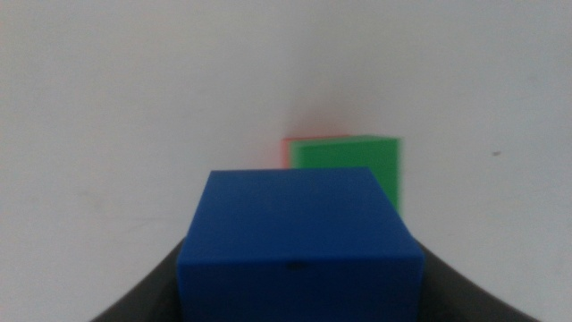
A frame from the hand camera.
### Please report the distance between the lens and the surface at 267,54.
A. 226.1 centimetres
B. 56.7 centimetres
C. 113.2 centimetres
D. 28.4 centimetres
D. 28.4 centimetres

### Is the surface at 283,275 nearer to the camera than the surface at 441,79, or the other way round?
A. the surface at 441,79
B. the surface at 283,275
B. the surface at 283,275

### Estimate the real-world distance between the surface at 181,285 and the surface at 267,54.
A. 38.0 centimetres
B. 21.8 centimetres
B. 21.8 centimetres

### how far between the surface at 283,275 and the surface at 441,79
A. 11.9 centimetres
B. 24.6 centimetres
B. 24.6 centimetres

